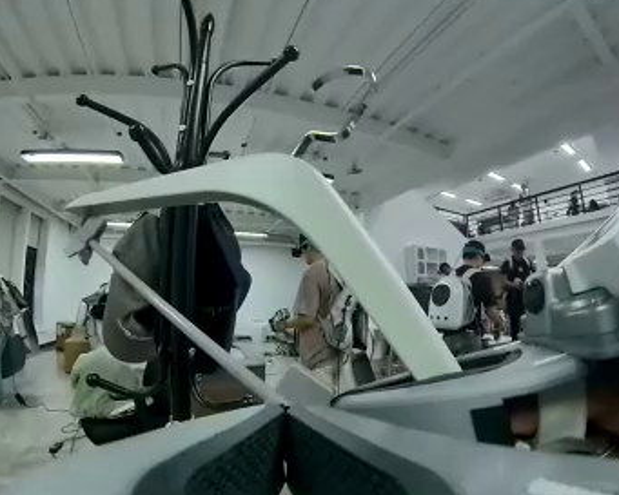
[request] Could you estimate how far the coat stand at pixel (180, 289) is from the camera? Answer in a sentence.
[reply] Relative to the camera, the coat stand at pixel (180, 289) sits at a depth of 36 centimetres.
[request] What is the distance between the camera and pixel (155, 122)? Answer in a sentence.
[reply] Measured from the camera, pixel (155, 122) is 245 centimetres away.
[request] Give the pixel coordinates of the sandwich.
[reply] I can't tell, because I don't see any sandwich.
